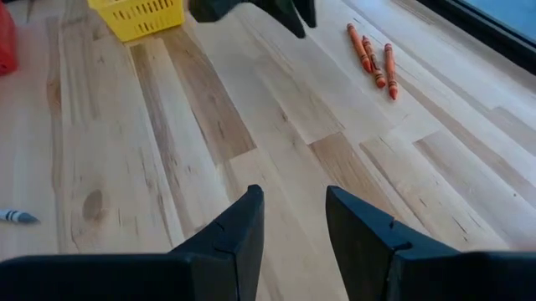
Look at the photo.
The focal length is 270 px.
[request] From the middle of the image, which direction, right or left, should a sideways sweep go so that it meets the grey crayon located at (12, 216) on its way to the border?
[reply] left
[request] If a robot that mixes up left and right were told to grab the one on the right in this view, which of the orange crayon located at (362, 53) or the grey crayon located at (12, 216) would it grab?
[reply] the grey crayon
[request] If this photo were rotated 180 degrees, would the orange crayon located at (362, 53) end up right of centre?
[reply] no
